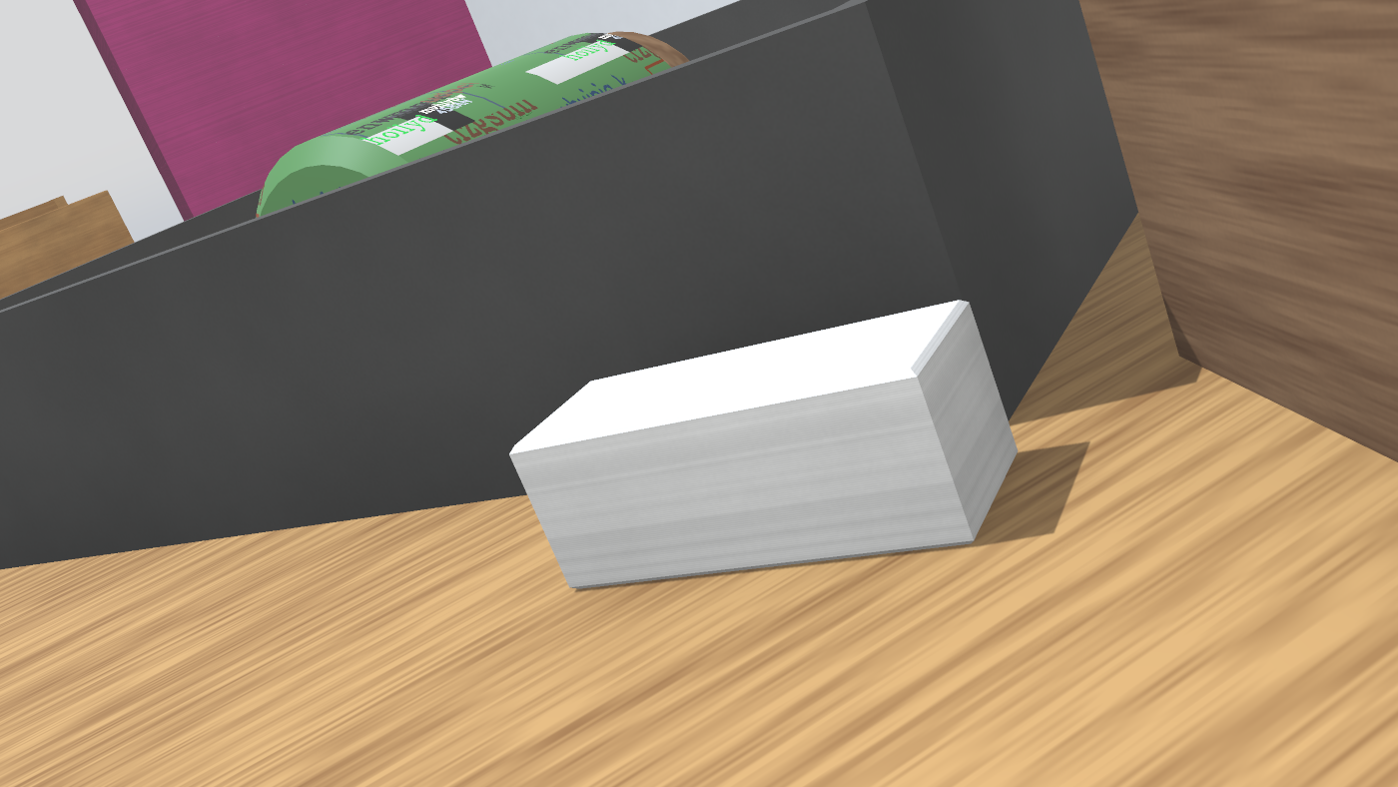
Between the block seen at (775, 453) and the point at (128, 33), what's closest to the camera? The block seen at (775, 453)
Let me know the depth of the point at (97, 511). About 37.3 cm
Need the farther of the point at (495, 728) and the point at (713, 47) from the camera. The point at (713, 47)
